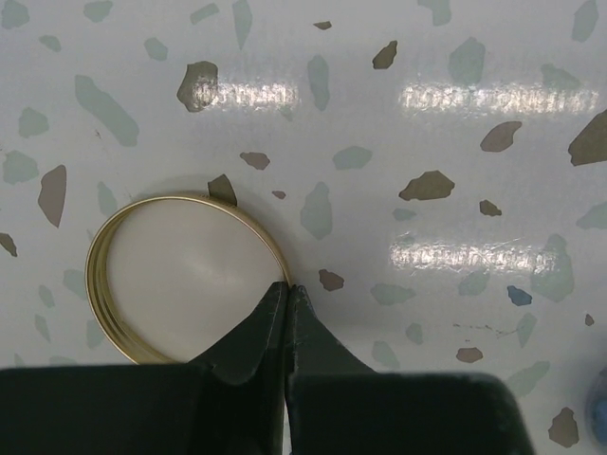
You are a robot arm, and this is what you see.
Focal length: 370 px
(1) Find the distance between the spot at pixel 94,333 and the camera. Answer in centimeters.
Solution: 17.3 cm
(2) How far into the scene is the round gold lid at pixel 180,280, counting from the camera in centimeters?
Solution: 15.6 cm
(3) Could you check which is nearer to the camera, the spot at pixel 64,81 or the spot at pixel 265,330?
Solution: the spot at pixel 265,330
(4) Distance from camera: which is greater, the spot at pixel 182,199 or the spot at pixel 386,47?
Solution: the spot at pixel 182,199
(5) How far away from the viewer does the spot at pixel 226,106 sit in centimeters?
Solution: 13.5 cm
(6) Give me the range from the camera to the spot at pixel 282,82. Answer in centimeters.
Solution: 13.0 cm
(7) Measure how far the spot at pixel 182,199 and the round gold lid at pixel 180,280 are from each other. Answer in centimeters.
Solution: 3.6 cm
(8) Kindly provide the distance between the spot at pixel 94,333 and the spot at pixel 282,82. Answer in centimeters.
Solution: 14.3 cm
